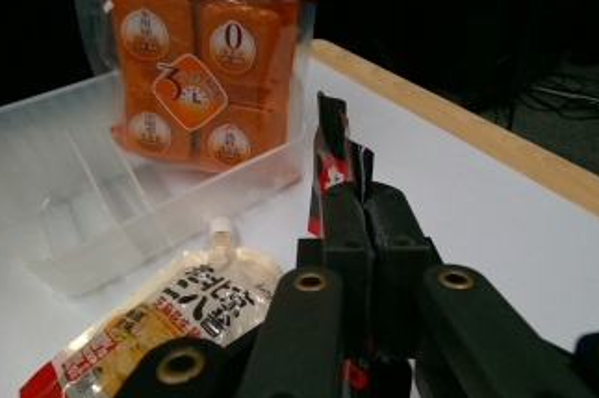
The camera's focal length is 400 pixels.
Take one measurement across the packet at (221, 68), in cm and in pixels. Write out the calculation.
Physical size: about 17.7 cm
Endpoints: (95, 68), (305, 68)
Apparent size = 305 - 95 = 210 px
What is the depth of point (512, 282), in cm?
27.9
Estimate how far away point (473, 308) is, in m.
0.062
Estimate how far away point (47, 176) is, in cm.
34.9
